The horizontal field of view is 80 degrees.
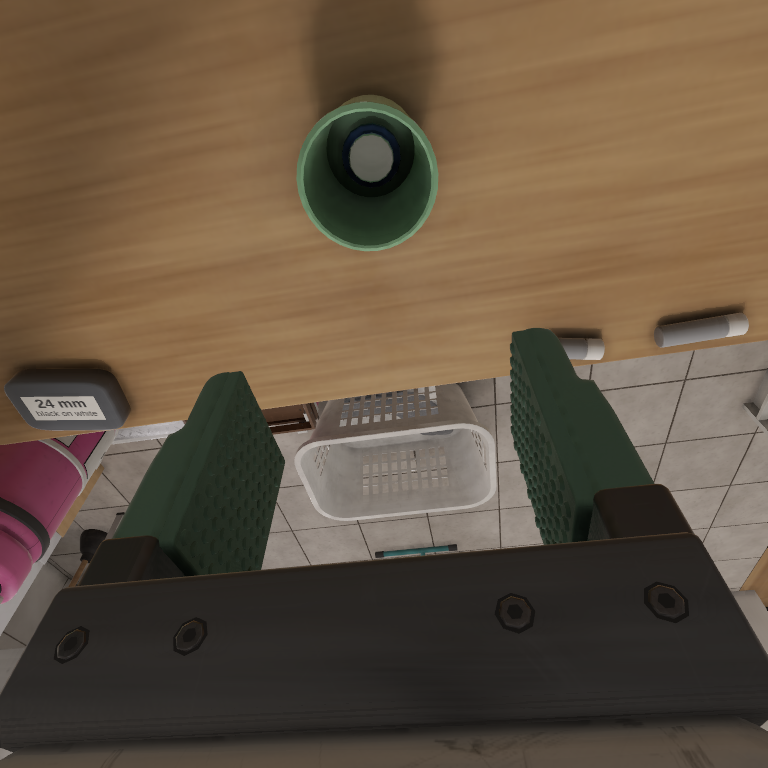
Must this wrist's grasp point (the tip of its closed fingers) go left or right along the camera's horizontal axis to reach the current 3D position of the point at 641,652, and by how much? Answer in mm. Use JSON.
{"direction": "right", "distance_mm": 29}

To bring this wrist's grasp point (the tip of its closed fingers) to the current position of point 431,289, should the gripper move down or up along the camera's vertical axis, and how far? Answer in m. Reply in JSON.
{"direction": "up", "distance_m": 0.063}

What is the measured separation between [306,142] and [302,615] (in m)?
0.17

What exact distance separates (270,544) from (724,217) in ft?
7.08

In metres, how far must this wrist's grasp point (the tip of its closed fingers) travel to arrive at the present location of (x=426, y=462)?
1.50

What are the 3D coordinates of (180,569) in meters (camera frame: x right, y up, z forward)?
(-0.040, -0.036, 0.089)

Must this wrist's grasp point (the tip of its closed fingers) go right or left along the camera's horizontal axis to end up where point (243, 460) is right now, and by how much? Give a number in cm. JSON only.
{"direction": "left", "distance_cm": 3.6}

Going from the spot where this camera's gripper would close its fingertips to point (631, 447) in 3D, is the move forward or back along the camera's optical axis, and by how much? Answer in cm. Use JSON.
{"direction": "back", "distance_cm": 5.0}

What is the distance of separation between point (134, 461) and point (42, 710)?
1930 millimetres

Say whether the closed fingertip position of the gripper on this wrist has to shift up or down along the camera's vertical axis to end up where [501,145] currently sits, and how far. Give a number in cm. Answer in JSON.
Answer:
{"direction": "up", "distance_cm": 12.4}

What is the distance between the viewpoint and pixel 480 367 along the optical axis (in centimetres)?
31.7

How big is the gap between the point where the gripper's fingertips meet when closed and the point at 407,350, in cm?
17.9

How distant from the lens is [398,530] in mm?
2039

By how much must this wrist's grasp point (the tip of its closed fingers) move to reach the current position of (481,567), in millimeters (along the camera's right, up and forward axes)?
(13, -19, -69)

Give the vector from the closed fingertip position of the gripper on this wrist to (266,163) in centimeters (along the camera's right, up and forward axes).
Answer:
(-6.0, 11.7, 10.2)

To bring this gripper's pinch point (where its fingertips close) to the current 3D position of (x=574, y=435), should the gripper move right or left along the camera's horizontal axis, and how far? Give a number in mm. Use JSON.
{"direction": "right", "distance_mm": 35}

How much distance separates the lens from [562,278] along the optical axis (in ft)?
0.90

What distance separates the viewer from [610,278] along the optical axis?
10.77 inches

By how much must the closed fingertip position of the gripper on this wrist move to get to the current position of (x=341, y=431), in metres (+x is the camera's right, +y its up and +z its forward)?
(-0.123, -0.132, 1.197)

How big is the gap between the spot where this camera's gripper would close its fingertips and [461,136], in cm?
16.2
